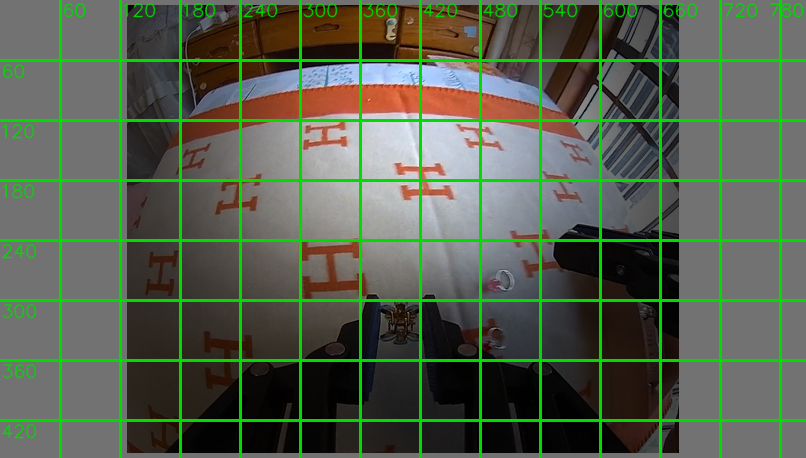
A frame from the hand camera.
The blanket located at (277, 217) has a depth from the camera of 18.3 cm.
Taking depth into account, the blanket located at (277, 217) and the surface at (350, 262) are 7.3 cm apart.
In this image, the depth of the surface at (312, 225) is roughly 18.3 cm.
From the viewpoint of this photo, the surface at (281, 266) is 16.3 cm away.
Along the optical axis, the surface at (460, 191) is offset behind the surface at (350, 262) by 4.5 cm.
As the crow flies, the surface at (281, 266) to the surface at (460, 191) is 16.2 cm.
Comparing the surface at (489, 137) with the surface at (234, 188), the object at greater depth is the surface at (489, 137).
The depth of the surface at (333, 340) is 14.3 cm.
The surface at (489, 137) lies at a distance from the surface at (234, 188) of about 27.9 cm.
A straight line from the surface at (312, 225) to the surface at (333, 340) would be 8.8 cm long.
